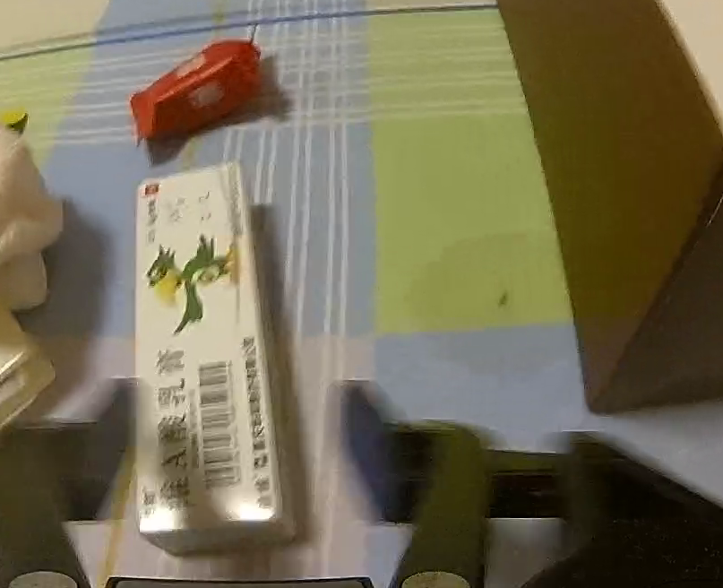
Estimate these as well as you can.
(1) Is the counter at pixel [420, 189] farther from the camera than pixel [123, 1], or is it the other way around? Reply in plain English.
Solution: Looking at the counter at pixel [420, 189] and pixel [123, 1], the one further back is pixel [123, 1].
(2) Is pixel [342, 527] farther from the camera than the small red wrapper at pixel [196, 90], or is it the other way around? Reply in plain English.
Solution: Looking at pixel [342, 527] and the small red wrapper at pixel [196, 90], the one further back is the small red wrapper at pixel [196, 90].
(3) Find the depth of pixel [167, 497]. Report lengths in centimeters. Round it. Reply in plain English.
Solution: In this image, the depth of pixel [167, 497] is roughly 16 cm.
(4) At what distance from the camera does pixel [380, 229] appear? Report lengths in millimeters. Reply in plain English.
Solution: From the viewpoint of this photo, pixel [380, 229] is 239 mm away.
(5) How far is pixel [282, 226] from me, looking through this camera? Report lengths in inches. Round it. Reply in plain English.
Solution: Relative to the camera, pixel [282, 226] sits at a depth of 10 in.
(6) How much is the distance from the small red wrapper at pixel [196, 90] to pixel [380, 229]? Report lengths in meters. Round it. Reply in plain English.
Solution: From the small red wrapper at pixel [196, 90] to pixel [380, 229] it is 0.09 m.
